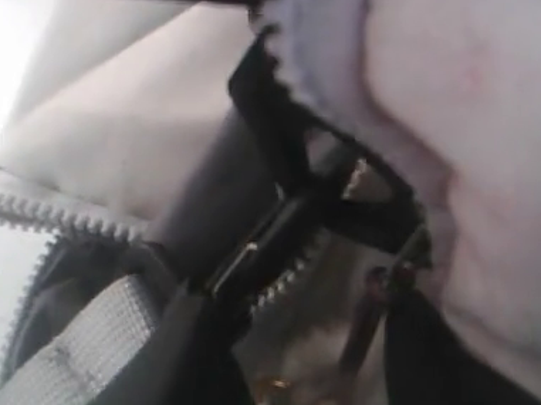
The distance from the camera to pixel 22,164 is 0.191 m.
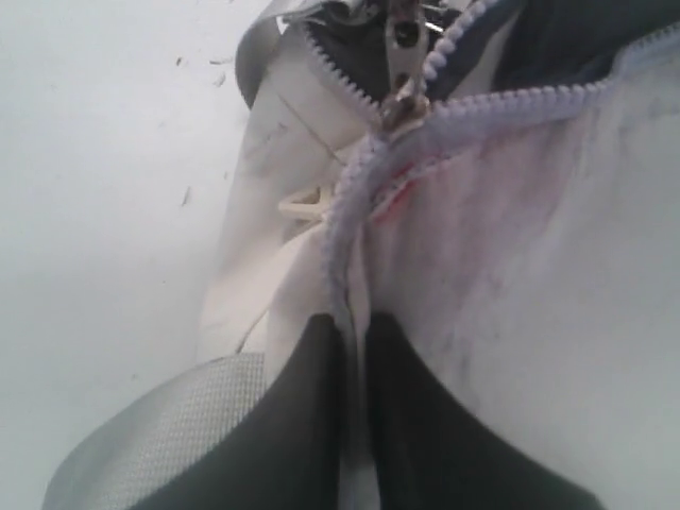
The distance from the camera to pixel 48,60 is 0.218 m.
